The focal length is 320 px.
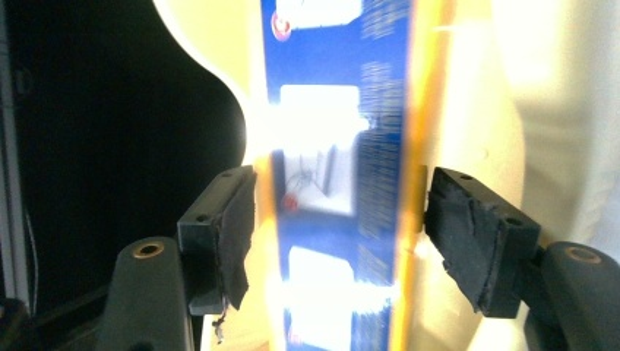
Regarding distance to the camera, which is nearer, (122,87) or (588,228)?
(588,228)

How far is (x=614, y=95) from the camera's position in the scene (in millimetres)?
166

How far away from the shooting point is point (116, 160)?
73.9 centimetres

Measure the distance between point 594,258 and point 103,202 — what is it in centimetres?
88.7

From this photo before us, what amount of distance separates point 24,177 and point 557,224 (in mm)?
886

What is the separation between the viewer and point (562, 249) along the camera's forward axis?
0.066 meters

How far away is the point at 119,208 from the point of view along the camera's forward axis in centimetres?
77.2

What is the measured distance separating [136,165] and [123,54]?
0.244 m

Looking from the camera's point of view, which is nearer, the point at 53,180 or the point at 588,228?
the point at 588,228

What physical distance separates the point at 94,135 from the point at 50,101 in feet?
0.324

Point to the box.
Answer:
[344,146]

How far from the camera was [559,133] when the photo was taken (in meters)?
0.182

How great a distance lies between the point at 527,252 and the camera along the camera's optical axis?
0.227 ft

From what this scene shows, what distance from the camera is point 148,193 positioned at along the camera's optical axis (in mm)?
740

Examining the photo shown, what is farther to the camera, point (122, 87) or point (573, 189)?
point (122, 87)

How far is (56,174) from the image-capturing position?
2.270 ft

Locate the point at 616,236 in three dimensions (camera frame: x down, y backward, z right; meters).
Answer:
(0.032, -0.168, 0.163)

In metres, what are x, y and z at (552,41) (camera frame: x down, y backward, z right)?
(-0.073, -0.173, 0.133)
